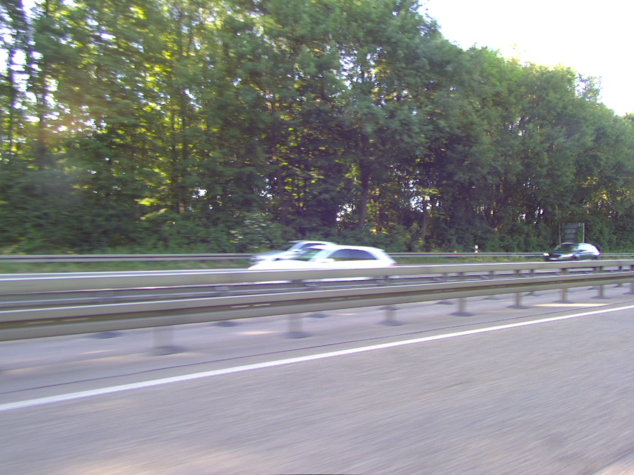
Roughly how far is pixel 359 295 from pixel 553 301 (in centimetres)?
613

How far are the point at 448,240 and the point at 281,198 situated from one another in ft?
73.6

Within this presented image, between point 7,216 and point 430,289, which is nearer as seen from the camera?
point 430,289

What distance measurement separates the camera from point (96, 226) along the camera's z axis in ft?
66.5

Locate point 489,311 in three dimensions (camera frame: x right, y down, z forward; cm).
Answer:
(360, 149, 812)

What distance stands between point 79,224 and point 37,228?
1789 millimetres

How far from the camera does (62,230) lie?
19.4 metres

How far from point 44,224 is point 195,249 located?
713 centimetres

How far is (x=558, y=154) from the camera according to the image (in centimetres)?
3198

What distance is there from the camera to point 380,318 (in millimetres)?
7349

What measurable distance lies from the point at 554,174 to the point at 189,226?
30.0 meters

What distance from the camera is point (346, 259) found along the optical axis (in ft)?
39.1

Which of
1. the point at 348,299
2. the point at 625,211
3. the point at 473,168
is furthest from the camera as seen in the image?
the point at 625,211

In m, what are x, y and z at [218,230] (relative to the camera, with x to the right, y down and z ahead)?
(-5.88, -0.37, 23.47)

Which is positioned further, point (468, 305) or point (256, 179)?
point (256, 179)

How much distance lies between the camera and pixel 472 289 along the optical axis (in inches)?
318

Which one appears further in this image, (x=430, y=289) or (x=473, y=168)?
(x=473, y=168)

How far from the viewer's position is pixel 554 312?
800 centimetres

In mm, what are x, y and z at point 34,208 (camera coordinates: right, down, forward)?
(-13672, -1336, 18997)

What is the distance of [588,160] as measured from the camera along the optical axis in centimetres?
3807

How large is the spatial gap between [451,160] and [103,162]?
2222 cm

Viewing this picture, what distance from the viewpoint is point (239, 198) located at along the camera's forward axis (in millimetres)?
24616

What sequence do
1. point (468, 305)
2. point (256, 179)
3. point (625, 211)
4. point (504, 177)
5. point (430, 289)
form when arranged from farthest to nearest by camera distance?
point (625, 211), point (504, 177), point (256, 179), point (468, 305), point (430, 289)
